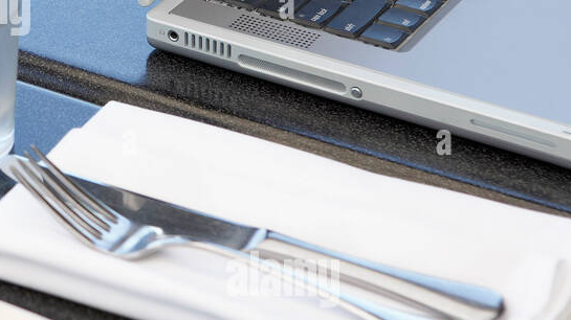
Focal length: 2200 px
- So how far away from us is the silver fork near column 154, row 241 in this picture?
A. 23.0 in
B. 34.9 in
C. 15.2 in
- B
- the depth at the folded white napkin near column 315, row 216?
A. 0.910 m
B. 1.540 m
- A
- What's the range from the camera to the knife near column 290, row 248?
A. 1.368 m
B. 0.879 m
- B
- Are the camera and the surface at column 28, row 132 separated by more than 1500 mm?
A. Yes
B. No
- B
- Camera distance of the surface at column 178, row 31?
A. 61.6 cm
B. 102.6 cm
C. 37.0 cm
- B
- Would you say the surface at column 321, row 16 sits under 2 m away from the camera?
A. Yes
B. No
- A
